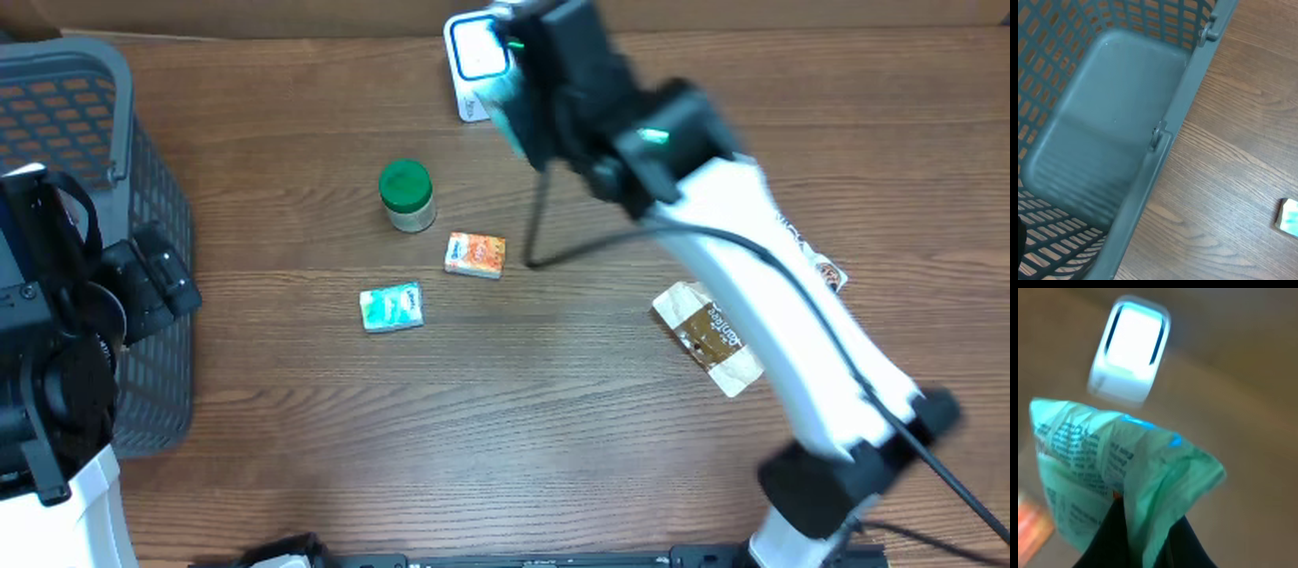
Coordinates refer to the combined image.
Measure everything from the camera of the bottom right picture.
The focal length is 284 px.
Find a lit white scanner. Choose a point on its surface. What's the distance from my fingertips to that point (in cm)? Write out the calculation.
Where the fingertips would meet: pixel (1150, 513), depth ≈ 9.5 cm
Lit white scanner: pixel (1130, 346), depth ≈ 40.1 cm
Ahead = object depth - fingertip depth = 40.1 - 9.5 = 30.6 cm
Right of the fingertips ≈ -2.9 cm
Down from the fingertips ≈ -12.5 cm
Straight-line distance = √(ahead² + right² + down²) = √(30.6² + (-2.9)² + (-12.5)²) = 33.2 cm
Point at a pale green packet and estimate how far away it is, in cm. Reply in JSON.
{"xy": [1123, 468], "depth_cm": 8.6}
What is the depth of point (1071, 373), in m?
0.44
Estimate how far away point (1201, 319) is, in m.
0.45
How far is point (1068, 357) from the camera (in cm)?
45.2
